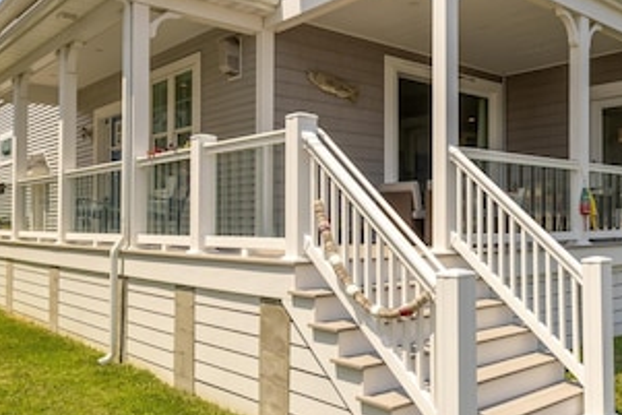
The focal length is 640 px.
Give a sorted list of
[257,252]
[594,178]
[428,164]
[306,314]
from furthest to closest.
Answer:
1. [428,164]
2. [594,178]
3. [257,252]
4. [306,314]

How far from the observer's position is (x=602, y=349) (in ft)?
14.0

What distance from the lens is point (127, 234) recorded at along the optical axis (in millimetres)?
6735

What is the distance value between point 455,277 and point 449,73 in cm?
207

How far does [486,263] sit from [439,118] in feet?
3.97

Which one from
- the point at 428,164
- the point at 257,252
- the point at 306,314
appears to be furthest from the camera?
the point at 428,164

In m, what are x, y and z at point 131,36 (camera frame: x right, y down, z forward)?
(-1.61, -1.60, 6.25)

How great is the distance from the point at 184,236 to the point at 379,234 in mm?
2455

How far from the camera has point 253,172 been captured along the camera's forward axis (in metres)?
5.34

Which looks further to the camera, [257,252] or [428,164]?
[428,164]

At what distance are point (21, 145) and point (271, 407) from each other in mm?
6814

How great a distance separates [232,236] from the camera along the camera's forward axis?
5.41 metres

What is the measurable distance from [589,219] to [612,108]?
3059mm

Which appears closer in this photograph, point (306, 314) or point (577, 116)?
point (306, 314)

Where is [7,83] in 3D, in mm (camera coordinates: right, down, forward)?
(-4629, -2018, 11163)

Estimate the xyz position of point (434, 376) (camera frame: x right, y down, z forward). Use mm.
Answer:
(678, 902, 3510)

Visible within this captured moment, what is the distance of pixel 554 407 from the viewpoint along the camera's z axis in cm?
422

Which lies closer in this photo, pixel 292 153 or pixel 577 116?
pixel 292 153

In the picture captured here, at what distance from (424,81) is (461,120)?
3.80 ft

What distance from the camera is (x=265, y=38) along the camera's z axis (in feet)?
23.3

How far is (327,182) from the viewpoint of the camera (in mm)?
4540

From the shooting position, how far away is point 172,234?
6261 mm

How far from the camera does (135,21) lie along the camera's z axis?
625cm
